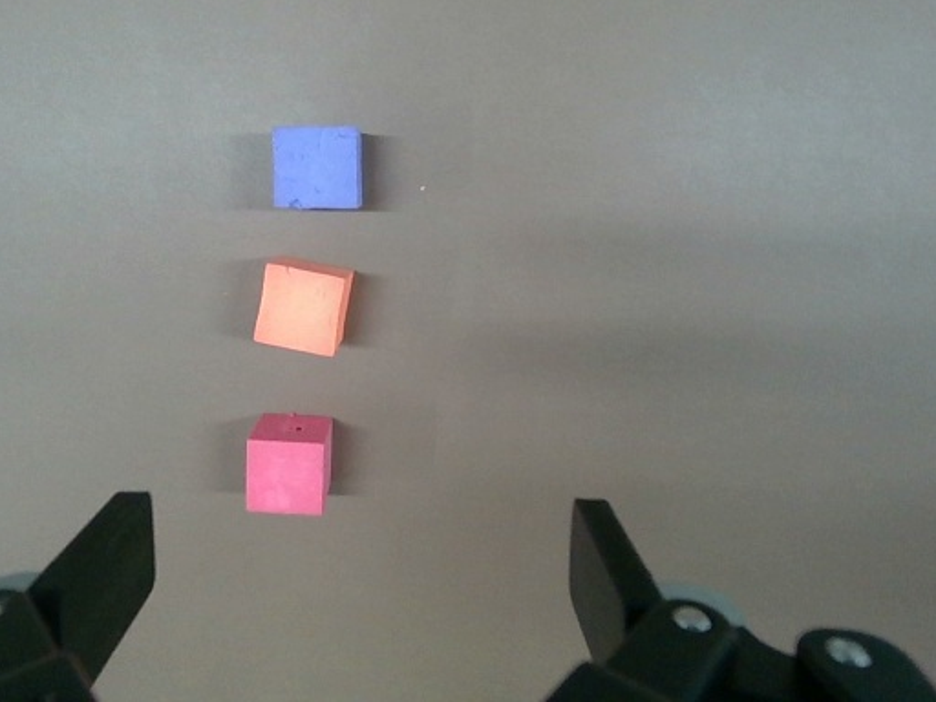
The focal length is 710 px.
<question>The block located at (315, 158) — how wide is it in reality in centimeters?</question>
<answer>6 centimetres</answer>
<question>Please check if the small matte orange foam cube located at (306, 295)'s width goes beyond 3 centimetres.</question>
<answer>yes</answer>
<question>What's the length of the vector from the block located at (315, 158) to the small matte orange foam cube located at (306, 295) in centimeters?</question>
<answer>10 centimetres</answer>
